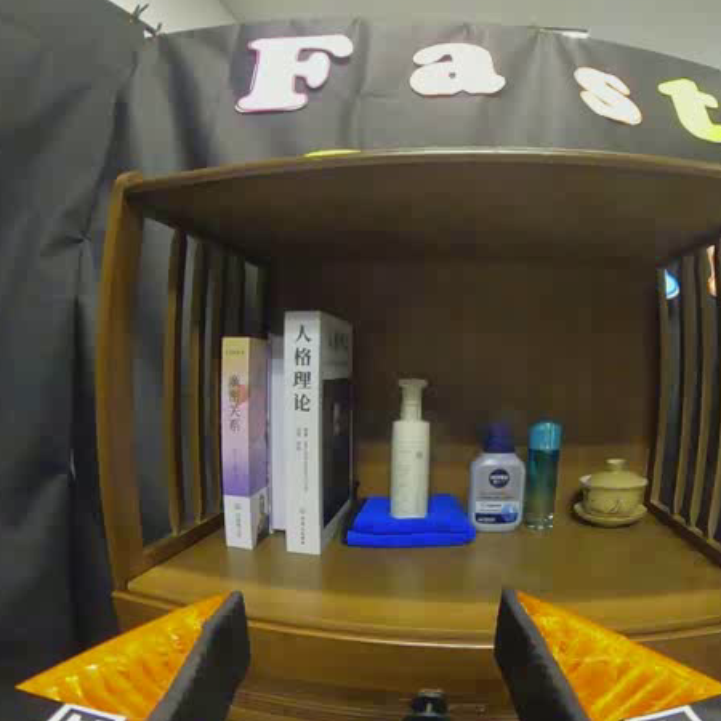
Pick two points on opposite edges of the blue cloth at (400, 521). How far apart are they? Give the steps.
True size ~ 12.8 cm
Edges: (352, 523), (466, 519)
Size in pixels = sqrt((466 - 352)**2 + (523 - 519)**2) = 114 px
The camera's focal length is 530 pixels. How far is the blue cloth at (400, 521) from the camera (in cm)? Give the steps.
Depth = focal length * true size / size in pixels = 530 * 12.8 / 114 = 59.5 cm
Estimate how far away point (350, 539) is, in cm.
54.6
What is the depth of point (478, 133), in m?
1.029
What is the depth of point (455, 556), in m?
0.512
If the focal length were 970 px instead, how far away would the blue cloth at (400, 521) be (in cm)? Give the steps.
Depth = focal length * true size / size in pixels = 970 * 12.8 / 114 = 108.9 cm
